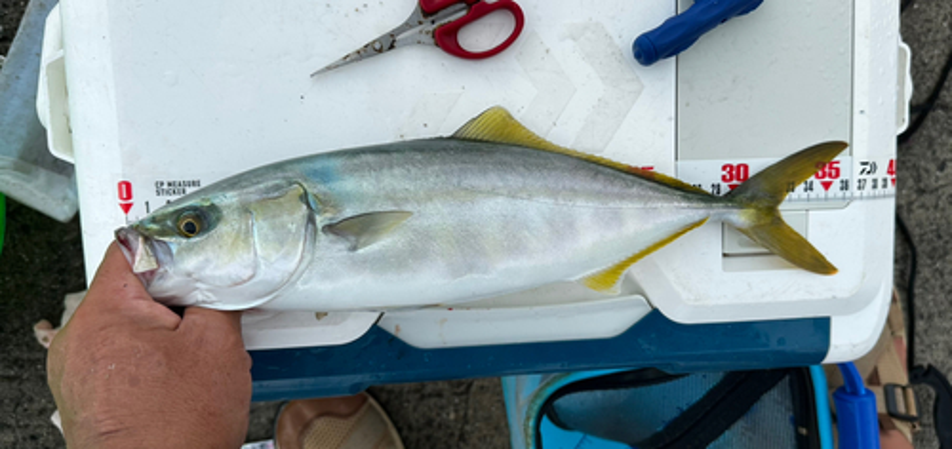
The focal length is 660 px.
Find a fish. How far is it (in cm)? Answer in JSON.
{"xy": [442, 221], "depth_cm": 30.2}
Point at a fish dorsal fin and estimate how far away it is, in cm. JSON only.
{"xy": [526, 137], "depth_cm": 33.0}
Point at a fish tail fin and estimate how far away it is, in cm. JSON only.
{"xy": [772, 196], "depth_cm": 34.6}
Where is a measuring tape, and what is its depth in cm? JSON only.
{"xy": [806, 193], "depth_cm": 37.2}
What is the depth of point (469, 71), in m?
0.362
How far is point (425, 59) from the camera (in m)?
0.358
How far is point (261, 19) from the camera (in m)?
0.354
